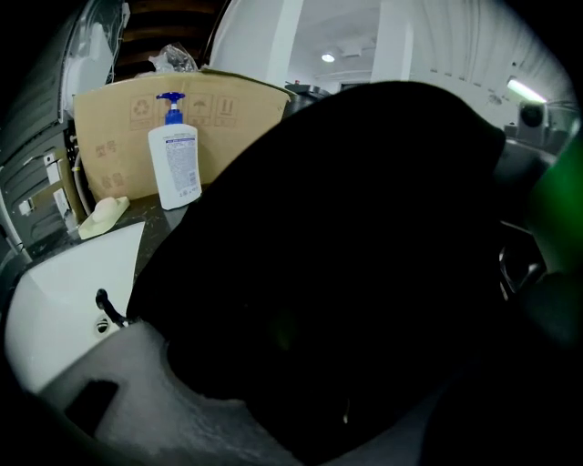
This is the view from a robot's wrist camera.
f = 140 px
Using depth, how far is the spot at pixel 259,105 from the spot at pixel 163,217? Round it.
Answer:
0.33 m
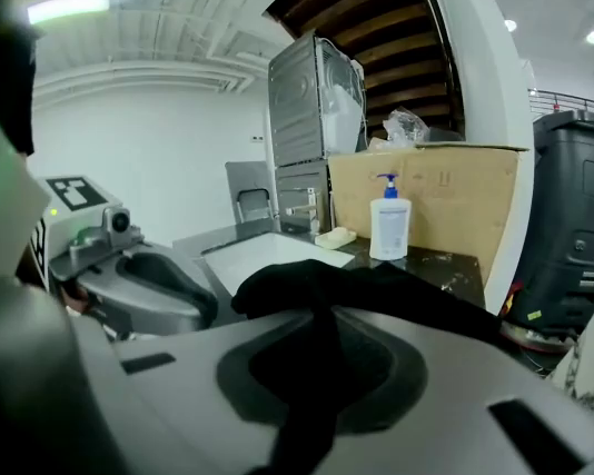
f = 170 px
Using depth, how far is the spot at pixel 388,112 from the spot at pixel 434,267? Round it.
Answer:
2.23 m
